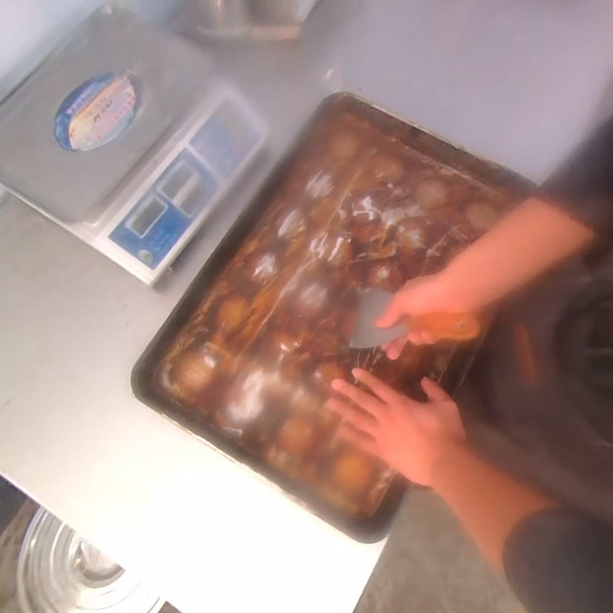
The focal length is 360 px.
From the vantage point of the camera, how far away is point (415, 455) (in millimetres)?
445

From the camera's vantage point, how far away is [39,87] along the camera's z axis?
533mm

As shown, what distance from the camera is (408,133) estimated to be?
0.642 metres

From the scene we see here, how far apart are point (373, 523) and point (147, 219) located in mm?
533

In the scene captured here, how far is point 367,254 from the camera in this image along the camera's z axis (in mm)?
598

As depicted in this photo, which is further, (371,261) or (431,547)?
(431,547)

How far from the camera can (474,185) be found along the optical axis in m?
0.627

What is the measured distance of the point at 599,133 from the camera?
1.088ft

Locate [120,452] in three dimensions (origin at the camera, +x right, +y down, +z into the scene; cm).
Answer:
(-27.9, 21.9, 53.4)

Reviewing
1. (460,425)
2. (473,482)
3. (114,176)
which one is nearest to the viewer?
(473,482)

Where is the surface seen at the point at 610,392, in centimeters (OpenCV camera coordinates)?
(26.3, 7.4, 30.7)

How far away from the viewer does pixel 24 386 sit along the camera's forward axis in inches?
20.78

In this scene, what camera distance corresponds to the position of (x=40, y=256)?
570 millimetres

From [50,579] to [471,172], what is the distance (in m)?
1.228

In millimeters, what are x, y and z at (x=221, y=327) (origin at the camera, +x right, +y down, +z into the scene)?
(-133, 33, 555)

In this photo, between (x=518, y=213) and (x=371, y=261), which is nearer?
(x=518, y=213)

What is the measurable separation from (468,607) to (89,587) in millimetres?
1186

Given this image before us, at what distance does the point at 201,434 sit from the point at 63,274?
0.350 metres

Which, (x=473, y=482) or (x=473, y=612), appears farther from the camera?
(x=473, y=612)

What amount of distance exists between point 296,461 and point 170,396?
8.24 inches

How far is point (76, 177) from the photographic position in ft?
1.620

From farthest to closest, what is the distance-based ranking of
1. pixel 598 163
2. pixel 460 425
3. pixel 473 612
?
pixel 473 612 > pixel 460 425 > pixel 598 163

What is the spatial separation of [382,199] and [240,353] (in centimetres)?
35.8
